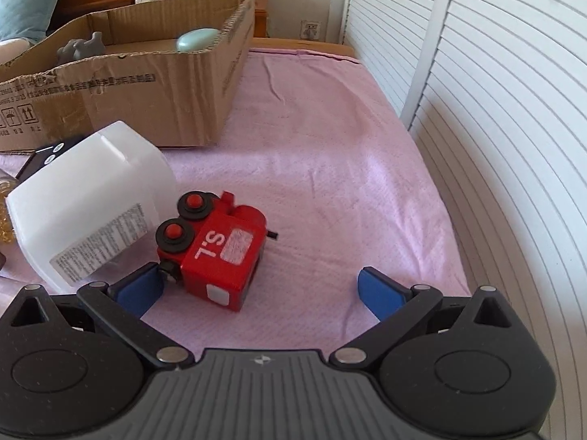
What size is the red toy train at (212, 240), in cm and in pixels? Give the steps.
True size ≈ 5.1 cm
Edges: (187, 291), (234, 198)
Size in the image = √((234 - 187)² + (291 - 198)²) = 104 px
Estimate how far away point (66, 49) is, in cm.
26.4
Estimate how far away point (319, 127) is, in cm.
24.2
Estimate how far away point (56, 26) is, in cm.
85.5
